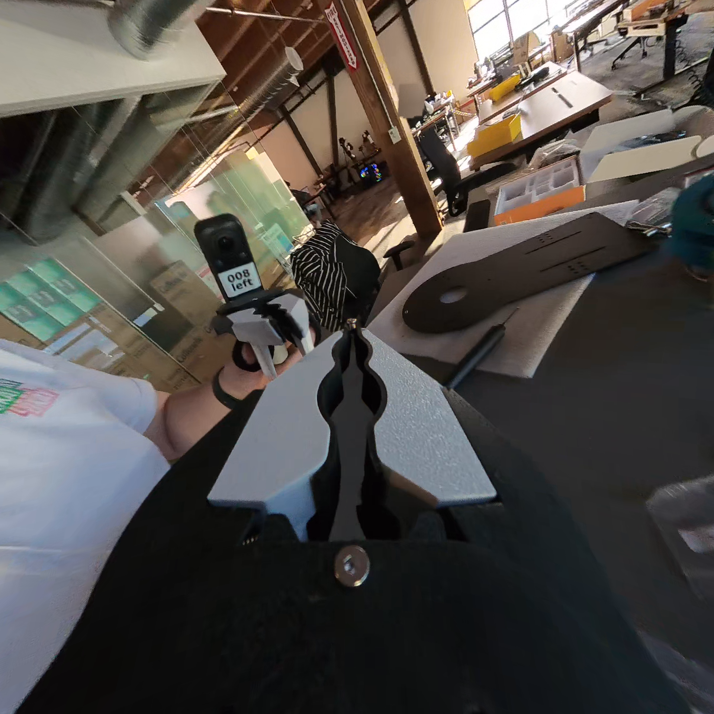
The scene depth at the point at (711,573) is 0.15 m.
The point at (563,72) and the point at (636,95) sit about 1.40 m from each other.
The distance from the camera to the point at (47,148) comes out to 2.83 m.
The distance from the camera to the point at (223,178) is 3.05 m.
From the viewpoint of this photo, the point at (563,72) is 2.69 m away.
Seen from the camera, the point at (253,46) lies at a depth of 4.62 m.
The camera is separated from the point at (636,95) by 3.30 m.
